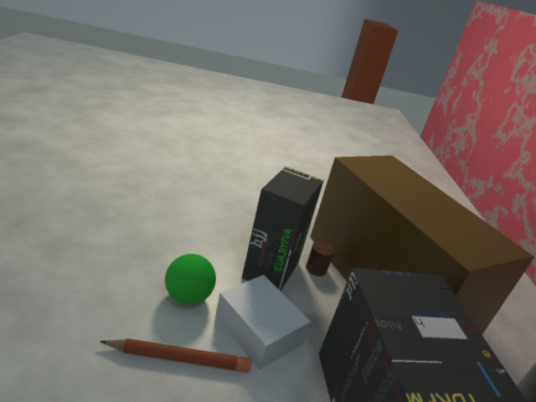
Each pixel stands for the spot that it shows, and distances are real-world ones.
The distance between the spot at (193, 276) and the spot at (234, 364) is 0.093 m.
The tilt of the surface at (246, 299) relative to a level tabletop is 0°.
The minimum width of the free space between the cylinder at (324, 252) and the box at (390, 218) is 0.013 m.
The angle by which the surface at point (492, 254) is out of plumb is 90°.
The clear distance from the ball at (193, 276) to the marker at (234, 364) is 0.049 m.
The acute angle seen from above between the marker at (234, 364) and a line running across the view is 2°.
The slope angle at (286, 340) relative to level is 89°.
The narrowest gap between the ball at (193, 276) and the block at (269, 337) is 0.013 m.
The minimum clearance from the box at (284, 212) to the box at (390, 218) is 0.046 m.
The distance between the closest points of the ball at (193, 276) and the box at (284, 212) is 0.044 m.
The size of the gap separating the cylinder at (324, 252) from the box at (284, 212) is 0.010 m.
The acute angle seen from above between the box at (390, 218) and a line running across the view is 64°.
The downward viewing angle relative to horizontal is 30°.
